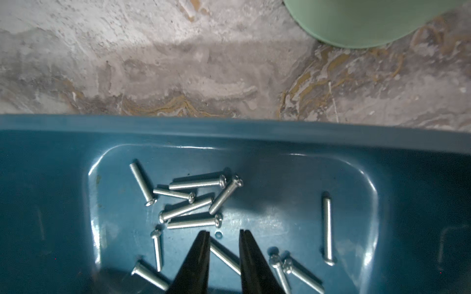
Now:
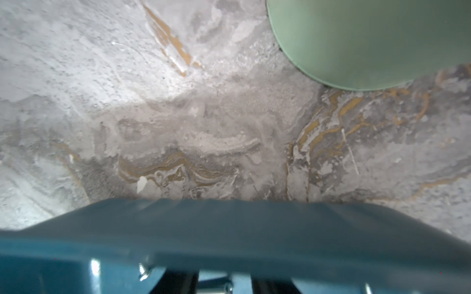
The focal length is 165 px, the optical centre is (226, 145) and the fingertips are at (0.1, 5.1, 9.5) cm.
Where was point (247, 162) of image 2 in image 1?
[244, 107]
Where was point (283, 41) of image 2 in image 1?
out of view
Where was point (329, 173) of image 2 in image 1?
[314, 121]
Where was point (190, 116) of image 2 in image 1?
[195, 60]
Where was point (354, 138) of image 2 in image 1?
[338, 91]
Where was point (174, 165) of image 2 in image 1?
[176, 107]
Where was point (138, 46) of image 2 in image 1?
out of view
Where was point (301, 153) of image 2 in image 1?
[292, 101]
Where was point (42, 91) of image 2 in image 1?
[46, 25]
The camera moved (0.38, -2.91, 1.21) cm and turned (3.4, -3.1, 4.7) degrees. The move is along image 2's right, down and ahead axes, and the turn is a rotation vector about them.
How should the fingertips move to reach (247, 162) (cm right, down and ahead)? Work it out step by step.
Same point in image 1: (244, 107)
Lens distortion: small, but non-square pixels can throw off triangulation
Depth: about 10.5 cm
Right of the camera = (x - centre x) * depth / focal length = (247 - 226) * 10.5 / 165 = 1.3 cm
Down from the camera = (y - centre y) * depth / focal length = (162 - 145) * 10.5 / 165 = 1.1 cm
Offset = (right, down, depth) - fingertips = (1.3, 1.1, 10.5) - (0.1, 5.1, 9.5) = (1.2, -4.0, 1.0) cm
Would the fingertips close on that exact spot? no
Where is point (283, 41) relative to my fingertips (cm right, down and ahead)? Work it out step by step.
Same point in image 1: out of view, so can't triangulate
Depth: about 9.4 cm
Right of the camera: about 3.3 cm
Down from the camera: about -5.5 cm
Offset = (right, down, depth) - fingertips = (3.3, -5.5, 9.4) - (0.1, 5.1, 9.5) = (3.2, -10.6, -0.1) cm
Would the fingertips close on that exact spot? no
